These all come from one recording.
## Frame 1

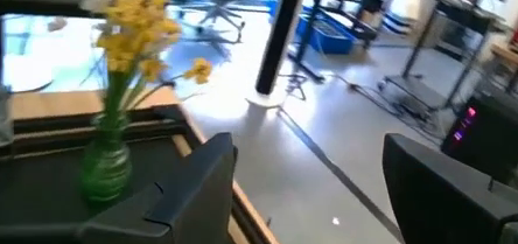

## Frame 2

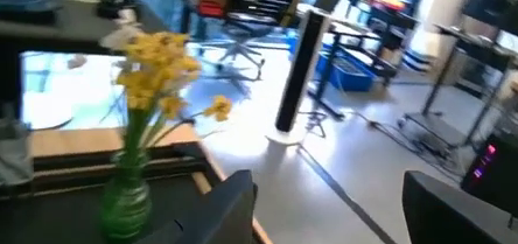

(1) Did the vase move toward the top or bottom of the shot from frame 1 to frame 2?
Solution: Bottom
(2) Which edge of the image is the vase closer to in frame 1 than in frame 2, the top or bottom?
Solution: Top
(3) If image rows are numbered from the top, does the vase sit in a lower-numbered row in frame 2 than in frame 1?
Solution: No
